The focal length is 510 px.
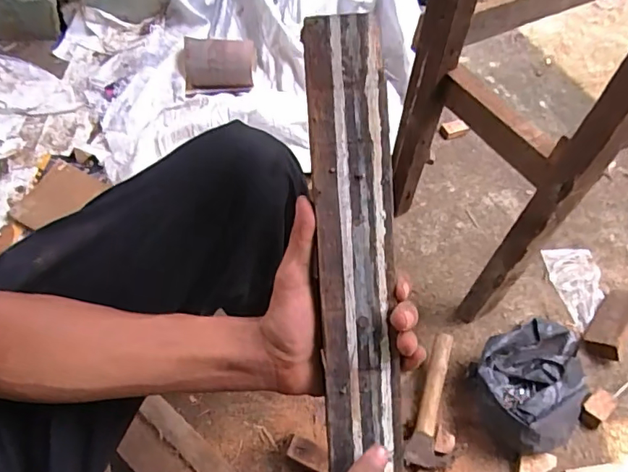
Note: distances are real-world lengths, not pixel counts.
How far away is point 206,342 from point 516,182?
976mm

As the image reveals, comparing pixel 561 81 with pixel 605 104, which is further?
pixel 561 81

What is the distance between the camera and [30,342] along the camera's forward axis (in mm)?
374

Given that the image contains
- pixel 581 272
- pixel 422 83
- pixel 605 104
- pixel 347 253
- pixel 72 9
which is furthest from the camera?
pixel 72 9

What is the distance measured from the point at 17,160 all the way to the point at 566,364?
120.3 cm

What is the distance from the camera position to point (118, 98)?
1243mm

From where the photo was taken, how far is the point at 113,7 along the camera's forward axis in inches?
55.50

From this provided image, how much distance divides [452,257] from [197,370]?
75.9 cm

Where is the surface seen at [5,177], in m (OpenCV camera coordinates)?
(-0.696, -0.133, 1.124)

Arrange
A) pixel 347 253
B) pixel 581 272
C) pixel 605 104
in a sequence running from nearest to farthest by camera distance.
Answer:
pixel 347 253, pixel 605 104, pixel 581 272

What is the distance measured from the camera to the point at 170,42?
128.8 cm

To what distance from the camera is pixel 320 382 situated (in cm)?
38.2

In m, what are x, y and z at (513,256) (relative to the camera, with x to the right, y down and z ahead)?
(0.300, 0.032, 0.794)

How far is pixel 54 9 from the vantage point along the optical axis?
137.5 cm

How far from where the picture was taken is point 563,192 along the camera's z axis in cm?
67.3

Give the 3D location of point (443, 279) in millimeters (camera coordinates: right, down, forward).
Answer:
(254, 86, 1023)

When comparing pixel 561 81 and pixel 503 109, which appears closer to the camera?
pixel 503 109

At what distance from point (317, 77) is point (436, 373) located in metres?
0.62

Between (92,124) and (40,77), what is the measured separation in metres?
0.23

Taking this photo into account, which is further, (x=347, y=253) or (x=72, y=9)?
(x=72, y=9)

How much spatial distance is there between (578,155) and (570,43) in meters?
1.12

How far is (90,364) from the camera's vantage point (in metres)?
0.38

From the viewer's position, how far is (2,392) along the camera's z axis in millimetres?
377
